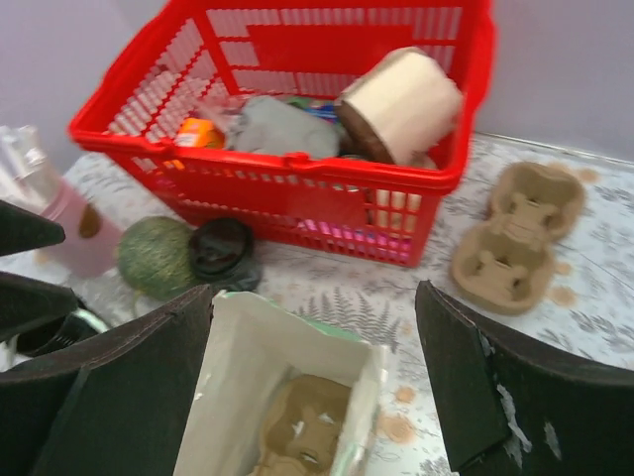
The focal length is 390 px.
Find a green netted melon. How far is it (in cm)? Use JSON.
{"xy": [153, 258], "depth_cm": 49.4}
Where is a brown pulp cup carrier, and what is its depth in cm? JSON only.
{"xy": [502, 265], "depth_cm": 49.5}
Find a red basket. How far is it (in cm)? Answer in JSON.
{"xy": [214, 47], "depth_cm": 63.1}
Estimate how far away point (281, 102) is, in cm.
50.1
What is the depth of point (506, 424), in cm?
7.8
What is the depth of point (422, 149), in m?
0.464
